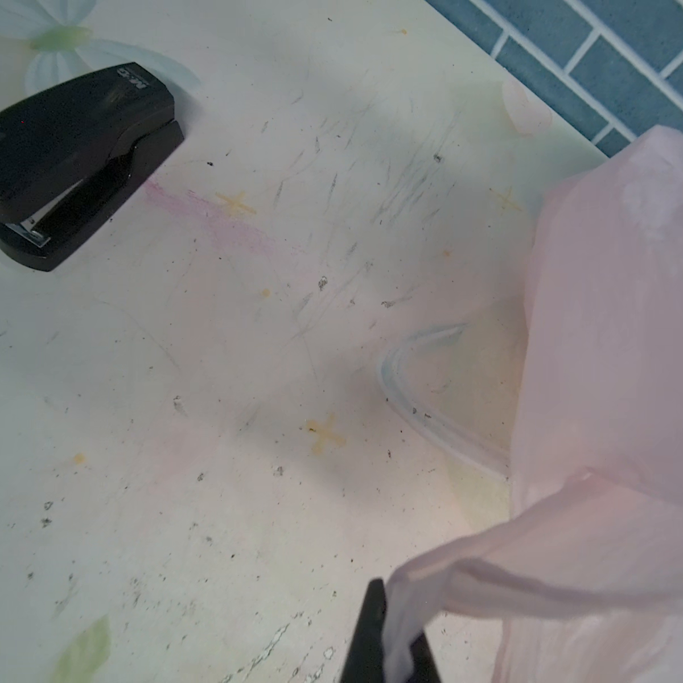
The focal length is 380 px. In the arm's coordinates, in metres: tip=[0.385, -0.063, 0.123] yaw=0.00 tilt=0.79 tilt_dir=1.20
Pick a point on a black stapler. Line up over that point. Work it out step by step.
Black stapler: pixel (52, 164)
Going straight down, the gripper lands at: (381, 595)
Offset right in the image: about -0.117 m
Offset up in the image: about 0.147 m
Image right, in the arm's axes = (cos(yaw), sin(yaw)) = (cos(0.00), sin(0.00)) = (1.000, 0.000)
Image up, in the arm's axes = (-sin(yaw), cos(yaw)) = (0.000, 1.000)
Move = offset right * image right + offset up * image up = -0.117 * (1.000, 0.000) + 0.147 * (0.000, 1.000) = (-0.117, 0.147) m
Target = tip + move = (0.385, -0.063) + (-0.117, 0.147) = (0.268, 0.084) m
Length of the move = sqrt((-0.117)^2 + 0.147^2) = 0.188 m
Lined up before moving (within 0.02 m)? 0.188 >= 0.02, so no
